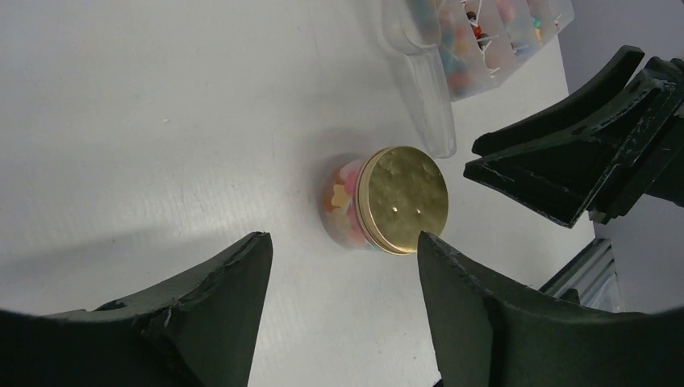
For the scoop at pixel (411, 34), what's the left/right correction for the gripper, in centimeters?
7.0 cm right.
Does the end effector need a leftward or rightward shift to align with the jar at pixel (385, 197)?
Right.
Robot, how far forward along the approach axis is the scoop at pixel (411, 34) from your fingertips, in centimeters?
29.9 cm.
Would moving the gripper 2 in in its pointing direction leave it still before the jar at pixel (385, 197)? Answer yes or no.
Yes.
